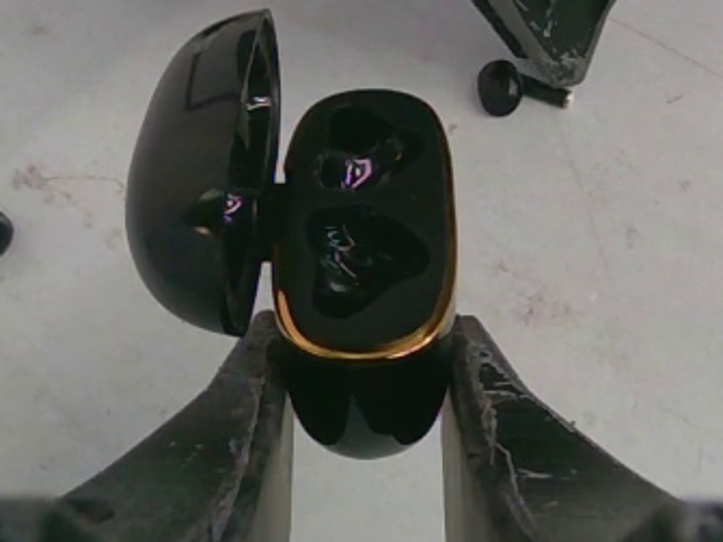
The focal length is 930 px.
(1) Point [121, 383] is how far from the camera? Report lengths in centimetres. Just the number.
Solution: 26.7
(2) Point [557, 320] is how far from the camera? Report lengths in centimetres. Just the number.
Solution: 26.6
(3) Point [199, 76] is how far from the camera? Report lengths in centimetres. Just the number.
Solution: 12.0
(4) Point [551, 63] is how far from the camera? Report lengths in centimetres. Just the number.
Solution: 28.7
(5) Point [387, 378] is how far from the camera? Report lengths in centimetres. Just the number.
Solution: 10.9
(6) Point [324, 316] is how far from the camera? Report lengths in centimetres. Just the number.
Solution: 11.1
